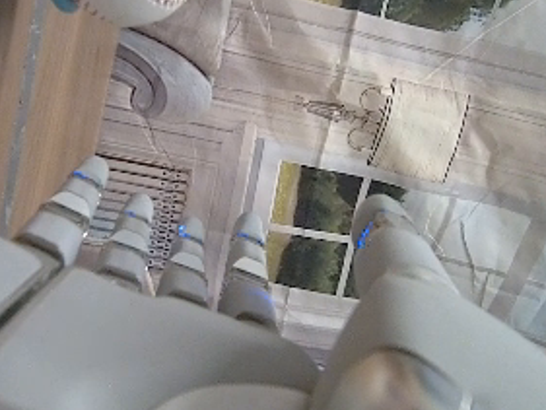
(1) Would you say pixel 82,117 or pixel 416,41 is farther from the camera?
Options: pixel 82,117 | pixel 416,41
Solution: pixel 416,41
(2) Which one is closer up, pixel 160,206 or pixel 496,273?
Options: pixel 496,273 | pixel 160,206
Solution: pixel 160,206
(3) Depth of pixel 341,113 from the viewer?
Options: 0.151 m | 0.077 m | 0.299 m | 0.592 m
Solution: 0.592 m
